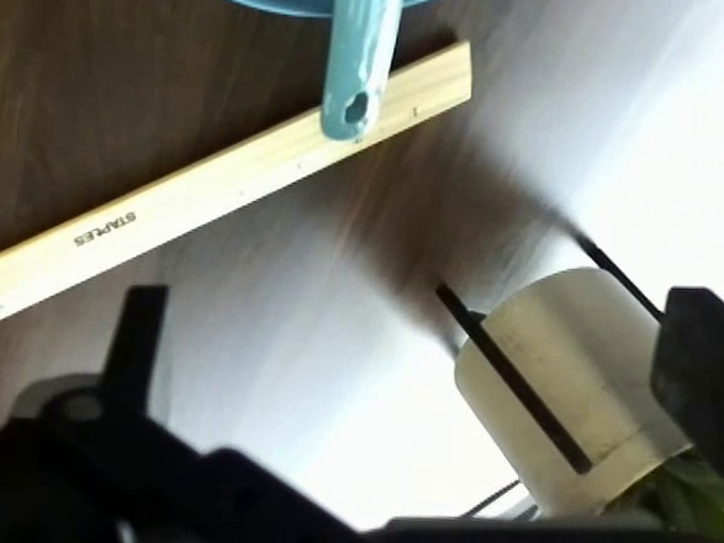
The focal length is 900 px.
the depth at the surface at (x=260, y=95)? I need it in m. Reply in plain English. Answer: Seen from the camera, the surface at (x=260, y=95) lies at a depth of 0.325 metres.
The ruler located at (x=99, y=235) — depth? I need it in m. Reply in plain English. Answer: The camera sees the ruler located at (x=99, y=235) at a depth of 0.328 metres.
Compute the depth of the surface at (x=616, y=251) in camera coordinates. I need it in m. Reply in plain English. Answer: The surface at (x=616, y=251) is at a depth of 0.526 metres.
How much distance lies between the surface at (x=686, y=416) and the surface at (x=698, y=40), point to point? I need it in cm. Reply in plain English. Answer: The actual distance between the surface at (x=686, y=416) and the surface at (x=698, y=40) is close to 31.2 centimetres.
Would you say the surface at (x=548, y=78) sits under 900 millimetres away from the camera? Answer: Yes.
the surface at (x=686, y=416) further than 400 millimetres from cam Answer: No.
